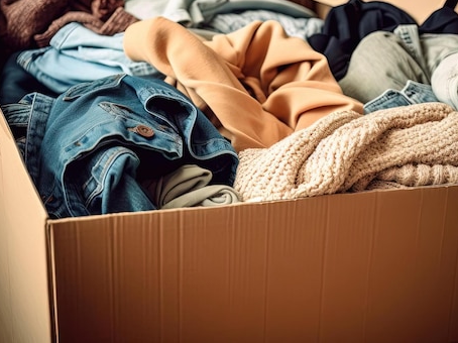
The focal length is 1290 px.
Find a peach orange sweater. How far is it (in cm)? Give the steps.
Location: (242, 78)
Edges: (123, 39), (361, 112)
Size in pixels = √((361 − 123)² + (112 − 39)²) = 249 px
Real size ≈ 31.2 cm
Distance = focal length × real size / size in pixels = 1290 × 31.2 / 249 = 161.6 cm
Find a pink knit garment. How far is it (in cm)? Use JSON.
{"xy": [373, 155], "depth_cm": 141.2}
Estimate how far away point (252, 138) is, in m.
1.514
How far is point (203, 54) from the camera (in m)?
1.608
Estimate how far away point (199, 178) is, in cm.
142.6
